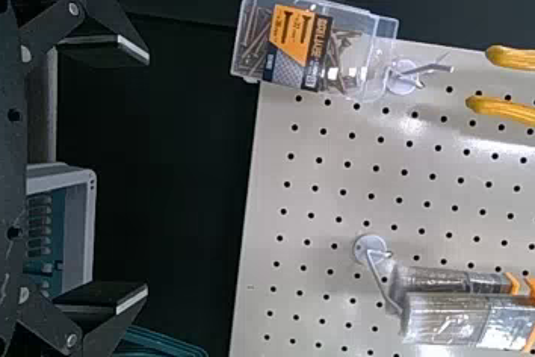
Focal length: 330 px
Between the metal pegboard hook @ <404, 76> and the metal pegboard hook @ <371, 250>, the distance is 17.8 cm.
